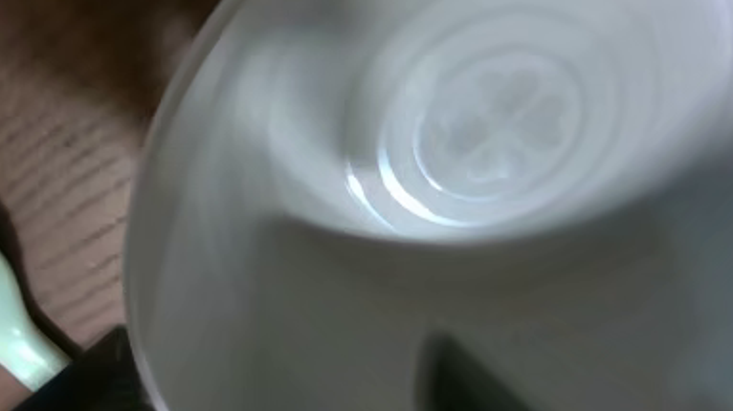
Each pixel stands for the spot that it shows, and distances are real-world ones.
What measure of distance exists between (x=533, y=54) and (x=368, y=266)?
0.046 metres

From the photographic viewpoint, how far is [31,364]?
129 millimetres

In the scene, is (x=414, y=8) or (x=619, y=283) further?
(x=619, y=283)

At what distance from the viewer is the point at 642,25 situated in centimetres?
10.4

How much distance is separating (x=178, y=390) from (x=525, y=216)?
0.070 metres

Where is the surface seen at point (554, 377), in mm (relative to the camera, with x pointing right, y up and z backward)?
(33, -31, -120)

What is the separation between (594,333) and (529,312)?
11 millimetres

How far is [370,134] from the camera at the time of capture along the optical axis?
4.14 inches

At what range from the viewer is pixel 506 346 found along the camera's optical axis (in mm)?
123

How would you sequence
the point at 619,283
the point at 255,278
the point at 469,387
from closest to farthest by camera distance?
the point at 469,387, the point at 255,278, the point at 619,283

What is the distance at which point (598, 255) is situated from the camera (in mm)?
123

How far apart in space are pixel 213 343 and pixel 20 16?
0.197ft

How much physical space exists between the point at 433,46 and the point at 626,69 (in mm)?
34

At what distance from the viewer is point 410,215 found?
115 millimetres

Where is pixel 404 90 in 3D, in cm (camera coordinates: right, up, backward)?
(0.6, 1.9, -10.2)

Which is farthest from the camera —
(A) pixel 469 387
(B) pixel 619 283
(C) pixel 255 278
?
(B) pixel 619 283

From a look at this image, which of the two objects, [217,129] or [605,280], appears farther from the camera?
[605,280]

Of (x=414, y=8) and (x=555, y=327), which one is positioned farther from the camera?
(x=555, y=327)

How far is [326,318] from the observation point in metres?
0.109

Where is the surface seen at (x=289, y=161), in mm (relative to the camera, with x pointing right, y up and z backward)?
(-13, 7, -101)

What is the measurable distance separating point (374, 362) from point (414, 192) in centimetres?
3.0

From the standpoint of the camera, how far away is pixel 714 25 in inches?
4.22

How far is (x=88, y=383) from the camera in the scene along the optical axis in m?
0.070
